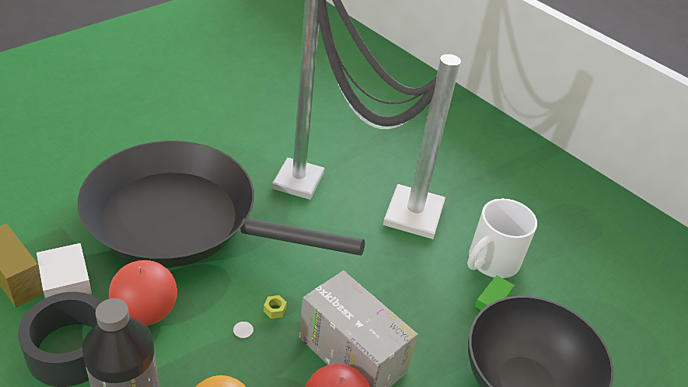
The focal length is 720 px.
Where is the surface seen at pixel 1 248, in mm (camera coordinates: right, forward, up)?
(-424, 889, -68)

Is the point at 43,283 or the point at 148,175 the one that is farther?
the point at 148,175

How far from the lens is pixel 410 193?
105.9cm

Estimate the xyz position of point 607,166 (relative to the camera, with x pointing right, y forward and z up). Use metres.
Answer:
(0.440, 1.199, 0.045)

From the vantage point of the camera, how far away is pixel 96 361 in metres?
0.70

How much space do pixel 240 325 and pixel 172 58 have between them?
62.5 centimetres

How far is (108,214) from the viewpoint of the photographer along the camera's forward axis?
1022 mm

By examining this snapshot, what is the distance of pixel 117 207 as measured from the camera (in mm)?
1034

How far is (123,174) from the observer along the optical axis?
1.06 metres

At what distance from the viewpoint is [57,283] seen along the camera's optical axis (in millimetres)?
866

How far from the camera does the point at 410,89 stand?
0.95m

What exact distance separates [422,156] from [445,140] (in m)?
0.24

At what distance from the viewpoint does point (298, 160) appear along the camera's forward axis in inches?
42.41

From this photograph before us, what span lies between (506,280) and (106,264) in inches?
21.32

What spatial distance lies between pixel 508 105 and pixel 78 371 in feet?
2.80

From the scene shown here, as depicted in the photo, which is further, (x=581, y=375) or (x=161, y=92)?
(x=161, y=92)

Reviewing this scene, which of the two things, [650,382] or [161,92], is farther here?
[161,92]
